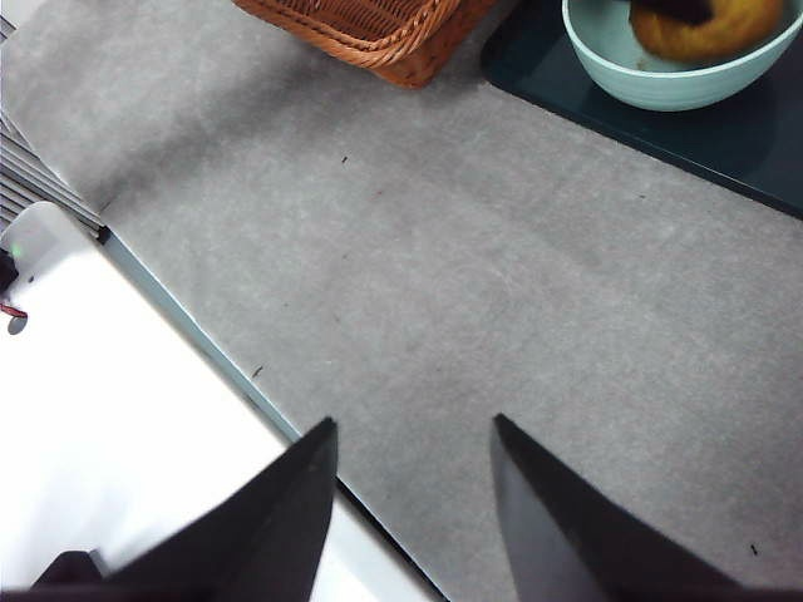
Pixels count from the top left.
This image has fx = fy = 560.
1. What is the two-direction offset between the gripper axis and the teal bowl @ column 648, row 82?
That's 4.6in to the right and 2.8in up.
2. Current distance from fingertips to the brown wicker basket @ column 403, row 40?
11.1in in a straight line.
3. Going 15in along the direction the fingers point: short of the teal bowl still?
No
